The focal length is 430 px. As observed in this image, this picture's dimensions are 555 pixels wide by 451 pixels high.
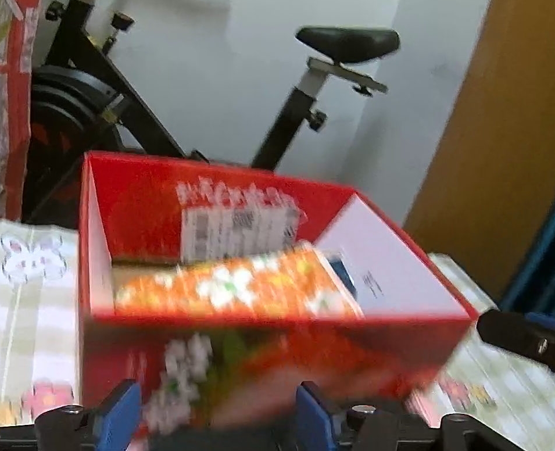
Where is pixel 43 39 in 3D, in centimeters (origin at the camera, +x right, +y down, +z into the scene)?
(-56.3, -49.5, 91.2)

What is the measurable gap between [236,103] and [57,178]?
57.4 centimetres

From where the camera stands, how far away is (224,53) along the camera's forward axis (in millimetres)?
1222

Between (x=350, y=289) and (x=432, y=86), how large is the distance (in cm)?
70.6

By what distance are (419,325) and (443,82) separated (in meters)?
0.77

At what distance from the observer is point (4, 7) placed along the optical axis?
0.63 meters

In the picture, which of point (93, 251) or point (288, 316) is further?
point (93, 251)

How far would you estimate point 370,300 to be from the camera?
427 millimetres

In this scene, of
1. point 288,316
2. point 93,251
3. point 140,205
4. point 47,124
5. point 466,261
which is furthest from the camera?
point 47,124

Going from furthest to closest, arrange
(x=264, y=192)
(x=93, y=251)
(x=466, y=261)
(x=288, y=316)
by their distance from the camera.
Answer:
(x=466, y=261) → (x=264, y=192) → (x=93, y=251) → (x=288, y=316)

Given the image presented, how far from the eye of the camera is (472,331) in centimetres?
55.7

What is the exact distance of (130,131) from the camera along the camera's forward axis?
1035mm

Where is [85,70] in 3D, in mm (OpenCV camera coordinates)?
(-451, -396, 943)

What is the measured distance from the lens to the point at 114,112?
984 mm

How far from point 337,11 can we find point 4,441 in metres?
1.35

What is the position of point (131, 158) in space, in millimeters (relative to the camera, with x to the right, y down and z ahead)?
(-137, -66, 396)

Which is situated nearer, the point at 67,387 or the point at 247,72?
the point at 67,387

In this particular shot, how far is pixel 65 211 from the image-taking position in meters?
1.09

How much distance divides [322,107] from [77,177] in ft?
2.48

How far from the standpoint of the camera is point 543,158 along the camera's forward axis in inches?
30.62

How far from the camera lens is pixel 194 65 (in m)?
1.23

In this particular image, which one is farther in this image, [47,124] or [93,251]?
[47,124]

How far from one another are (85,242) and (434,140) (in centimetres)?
80.5
